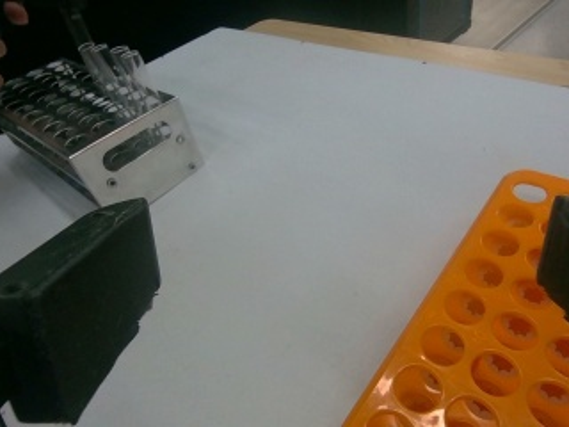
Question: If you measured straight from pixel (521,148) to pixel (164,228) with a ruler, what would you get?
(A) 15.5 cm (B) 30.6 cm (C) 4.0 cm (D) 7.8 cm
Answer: (B) 30.6 cm

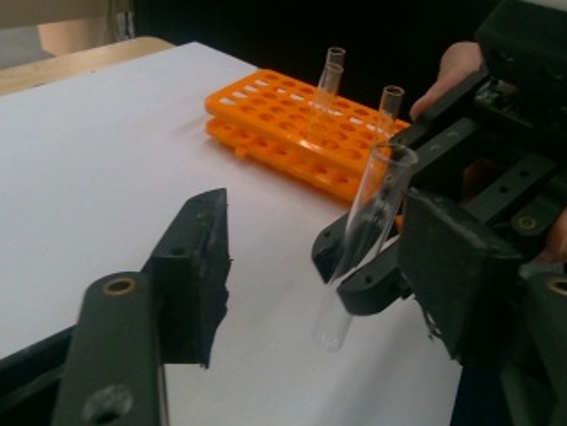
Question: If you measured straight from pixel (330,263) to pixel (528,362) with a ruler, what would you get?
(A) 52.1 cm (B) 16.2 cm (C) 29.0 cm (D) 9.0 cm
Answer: (D) 9.0 cm

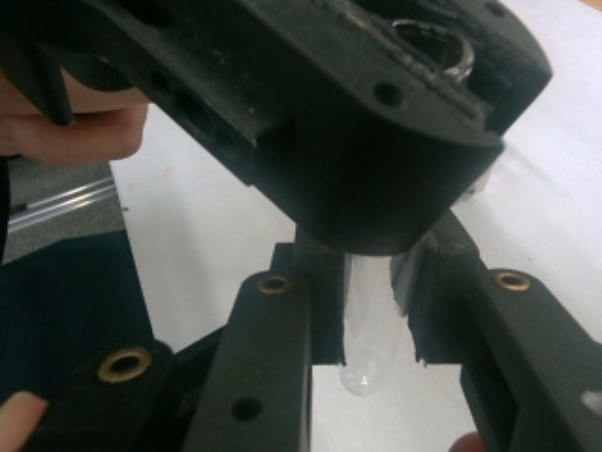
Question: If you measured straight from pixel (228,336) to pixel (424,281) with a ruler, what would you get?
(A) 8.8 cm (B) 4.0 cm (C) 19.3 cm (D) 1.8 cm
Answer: (B) 4.0 cm

